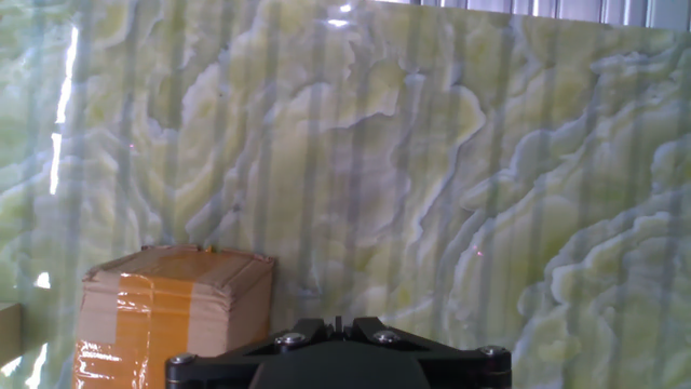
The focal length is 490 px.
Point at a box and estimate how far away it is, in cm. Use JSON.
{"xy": [176, 300], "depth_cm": 30.2}
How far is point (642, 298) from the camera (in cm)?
42.1
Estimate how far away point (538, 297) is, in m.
0.420
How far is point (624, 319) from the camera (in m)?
0.421
